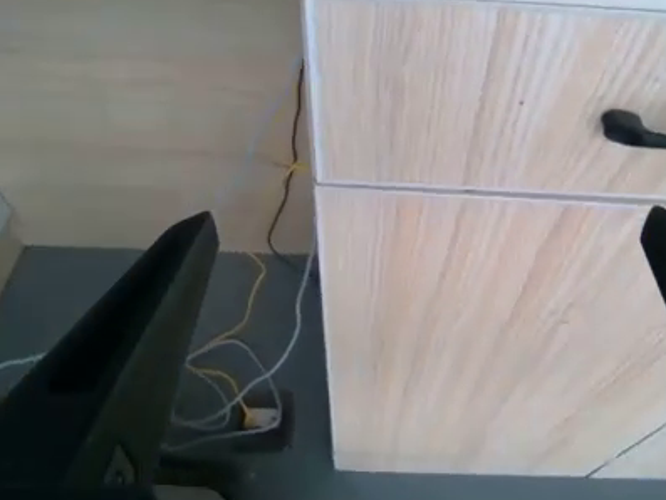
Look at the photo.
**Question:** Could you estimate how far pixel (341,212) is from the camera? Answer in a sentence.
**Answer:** The camera is separated from pixel (341,212) by 39.3 cm.

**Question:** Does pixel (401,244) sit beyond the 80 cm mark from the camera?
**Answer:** Nope

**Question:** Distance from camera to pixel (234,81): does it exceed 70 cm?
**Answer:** Yep

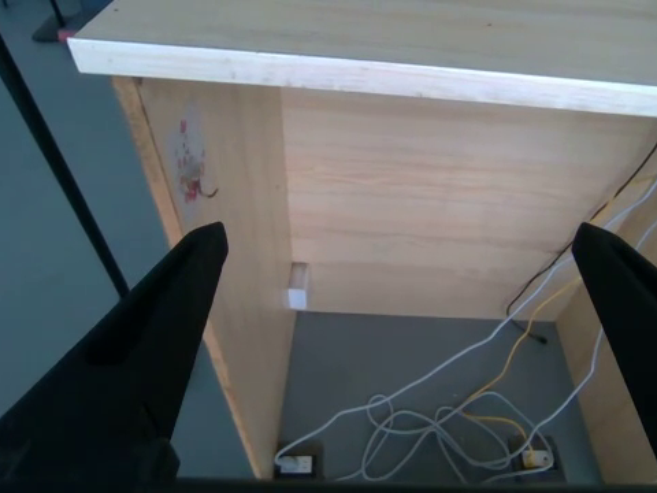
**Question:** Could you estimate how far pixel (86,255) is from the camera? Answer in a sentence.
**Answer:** The camera is separated from pixel (86,255) by 137.6 cm.

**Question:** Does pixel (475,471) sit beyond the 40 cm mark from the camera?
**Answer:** Yep

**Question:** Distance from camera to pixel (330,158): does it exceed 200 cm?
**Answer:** Nope

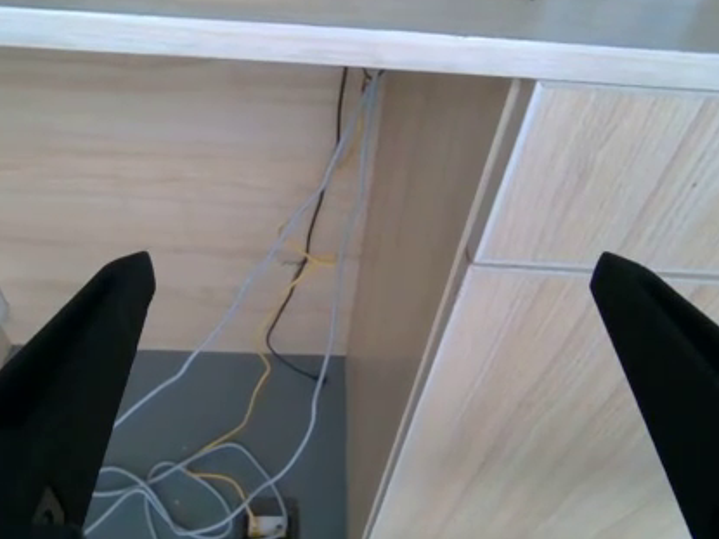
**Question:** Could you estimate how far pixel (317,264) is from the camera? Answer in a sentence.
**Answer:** The camera is separated from pixel (317,264) by 107.0 cm.

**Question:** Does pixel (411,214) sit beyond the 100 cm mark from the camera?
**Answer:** Nope

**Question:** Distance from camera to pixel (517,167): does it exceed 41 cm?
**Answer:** Nope

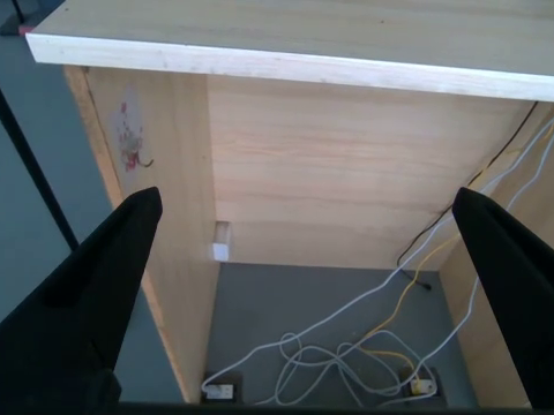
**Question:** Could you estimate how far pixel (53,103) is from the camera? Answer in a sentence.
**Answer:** The camera is separated from pixel (53,103) by 164.2 cm.

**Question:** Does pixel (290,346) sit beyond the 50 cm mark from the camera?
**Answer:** Yep

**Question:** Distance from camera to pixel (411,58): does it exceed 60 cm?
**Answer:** Nope

